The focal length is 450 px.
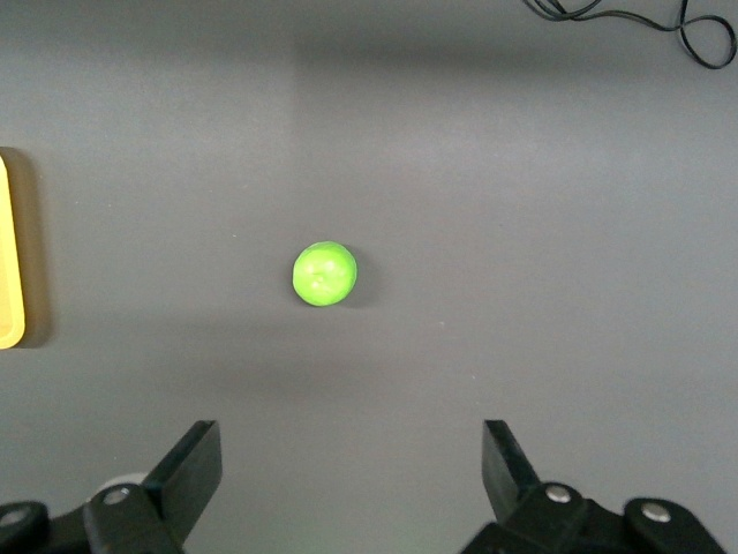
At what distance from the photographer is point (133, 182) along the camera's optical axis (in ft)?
1.864

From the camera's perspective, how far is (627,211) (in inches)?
22.07

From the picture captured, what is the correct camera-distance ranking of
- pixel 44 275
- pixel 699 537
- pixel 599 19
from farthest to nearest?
pixel 44 275 → pixel 599 19 → pixel 699 537

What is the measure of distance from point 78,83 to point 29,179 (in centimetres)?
14.0

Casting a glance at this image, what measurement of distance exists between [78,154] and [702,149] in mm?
783

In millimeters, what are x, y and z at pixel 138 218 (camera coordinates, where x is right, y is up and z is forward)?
(-303, 78, 576)

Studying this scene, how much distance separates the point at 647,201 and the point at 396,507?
53.5 centimetres

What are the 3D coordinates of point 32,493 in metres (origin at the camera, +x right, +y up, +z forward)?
(-0.497, -0.315, 0.649)

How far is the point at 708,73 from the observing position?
1.743ft

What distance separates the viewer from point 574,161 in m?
0.551

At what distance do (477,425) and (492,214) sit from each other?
289mm

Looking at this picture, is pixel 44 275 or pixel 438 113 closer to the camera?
pixel 438 113

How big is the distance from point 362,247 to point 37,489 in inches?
23.46

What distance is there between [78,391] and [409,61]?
62.7 centimetres

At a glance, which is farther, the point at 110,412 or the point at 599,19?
the point at 110,412

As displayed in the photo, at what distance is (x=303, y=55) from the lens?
1.763 feet

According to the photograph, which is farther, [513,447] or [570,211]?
[570,211]

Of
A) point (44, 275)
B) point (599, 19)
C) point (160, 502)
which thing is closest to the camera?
point (160, 502)

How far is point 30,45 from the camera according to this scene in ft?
1.780

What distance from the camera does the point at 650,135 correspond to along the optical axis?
544 millimetres

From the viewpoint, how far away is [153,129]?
556mm

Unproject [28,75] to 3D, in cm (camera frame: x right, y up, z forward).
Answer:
(-42.6, 25.2, 54.9)

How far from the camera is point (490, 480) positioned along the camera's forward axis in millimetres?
138
